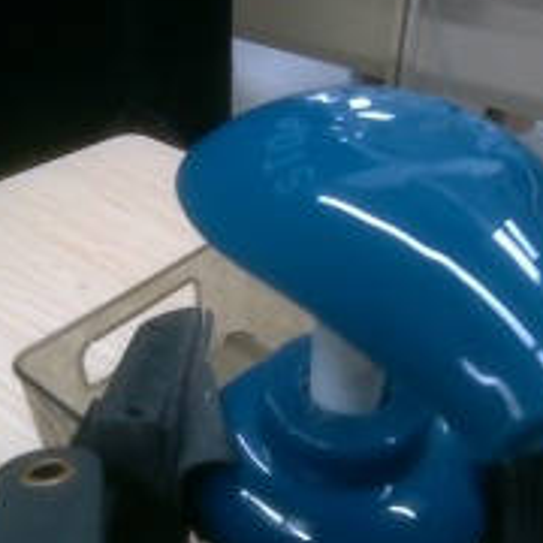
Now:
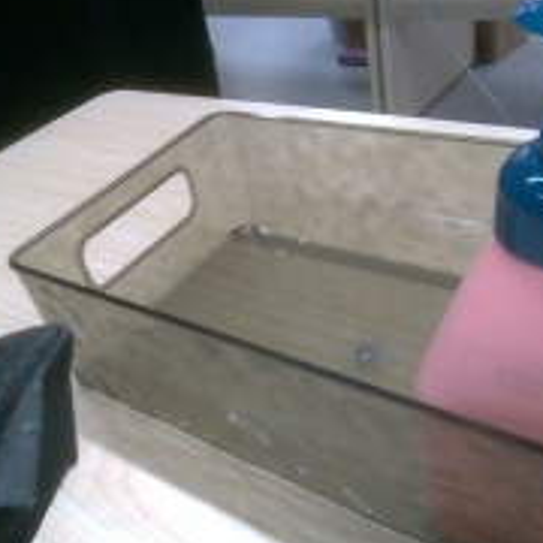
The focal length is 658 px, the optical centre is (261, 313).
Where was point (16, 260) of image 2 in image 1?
[20, 365]
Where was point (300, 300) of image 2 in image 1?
hidden
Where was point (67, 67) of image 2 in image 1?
[87, 66]
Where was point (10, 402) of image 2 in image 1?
on the gripper
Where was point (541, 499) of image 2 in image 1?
out of view
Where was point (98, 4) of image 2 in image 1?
[130, 11]
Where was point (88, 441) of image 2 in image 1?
out of view
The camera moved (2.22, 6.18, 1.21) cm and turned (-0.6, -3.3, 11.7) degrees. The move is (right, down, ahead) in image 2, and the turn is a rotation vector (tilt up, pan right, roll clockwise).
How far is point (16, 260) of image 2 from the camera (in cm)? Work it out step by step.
Match in image 1: (20, 365)
Lens distortion: small
Without the rotation = (20, 365) rotated by (0.6, 3.3, -11.7) degrees = (77, 400)
Shift in y = 400 - 260 = 140 px
Pixels from centre = 400 - 313 = 87 px
Depth = (focal length * move down - pixels from centre * move ahead) / shift = (658 * 6.18 - 87 * 1.21) / 140 = (4066.44 - 105.27) / 140 = 3961.17 / 140 = 28.3 cm
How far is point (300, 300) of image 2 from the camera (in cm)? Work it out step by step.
Match in image 1: hidden, so can't triangulate
Estimated depth: about 34.7 cm
